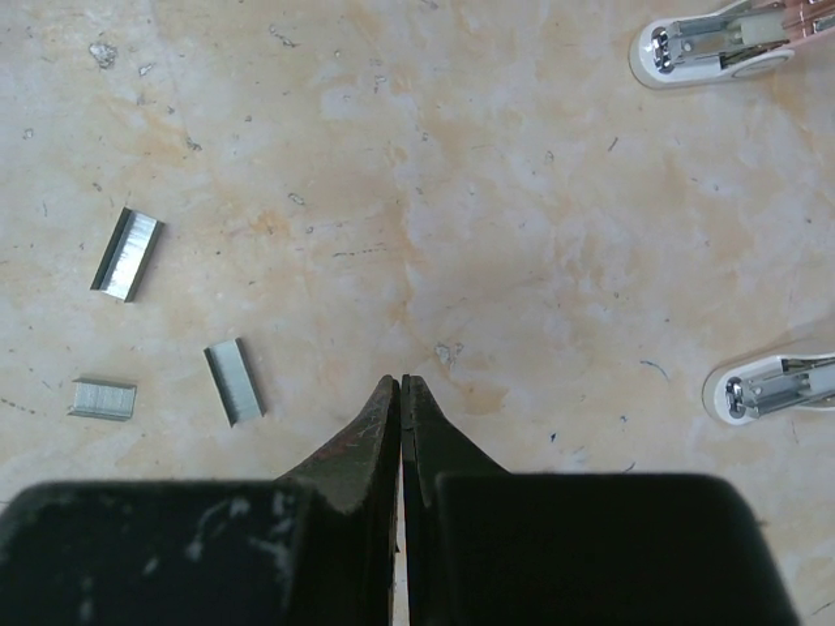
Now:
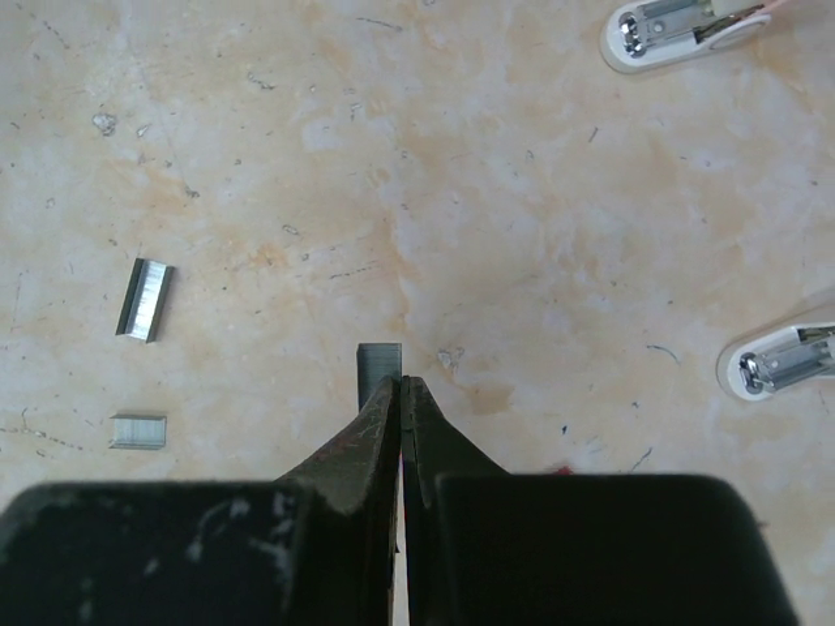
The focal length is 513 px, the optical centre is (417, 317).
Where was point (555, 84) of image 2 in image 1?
[582, 87]
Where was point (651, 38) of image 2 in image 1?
[681, 56]
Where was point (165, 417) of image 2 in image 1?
[135, 387]
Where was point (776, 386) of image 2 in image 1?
[760, 412]
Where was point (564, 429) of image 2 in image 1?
[552, 437]
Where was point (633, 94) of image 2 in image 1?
[655, 109]
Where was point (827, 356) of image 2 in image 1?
[807, 388]
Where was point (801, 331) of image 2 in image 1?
[784, 362]
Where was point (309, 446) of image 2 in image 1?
[291, 432]
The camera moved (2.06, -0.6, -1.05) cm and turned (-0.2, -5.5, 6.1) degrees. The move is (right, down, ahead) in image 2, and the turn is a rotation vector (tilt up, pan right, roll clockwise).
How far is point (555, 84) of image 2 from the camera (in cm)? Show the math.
Same point in image 1: (582, 87)
Lens distortion: small
Corrected for the turn = (582, 87) rotated by (0.2, 5.5, -6.1) degrees = (612, 57)
Parallax in x = 612 - 555 = 57 px
Pixels from centre = 612 - 417 = 195 px
Depth = (focal length * move right - pixels from centre * move ahead) / parallax = (513 * 2.06 - 195 * (-1.05)) / 57 = (1056.78 - (-204.75)) / 57 = 1261.53 / 57 = 22.1 cm
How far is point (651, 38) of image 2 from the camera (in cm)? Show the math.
Same point in image 1: (681, 56)
Lens distortion: small
Corrected for the turn = (681, 56) rotated by (0.2, 5.5, -6.1) degrees = (715, 9)
Parallax in x = 715 - 651 = 64 px
Pixels from centre = 715 - 417 = 298 px
Depth = (focal length * move right - pixels from centre * move ahead) / parallax = (513 * 2.06 - 298 * (-1.05)) / 64 = (1056.78 - (-312.9)) / 64 = 1369.68 / 64 = 21.4 cm
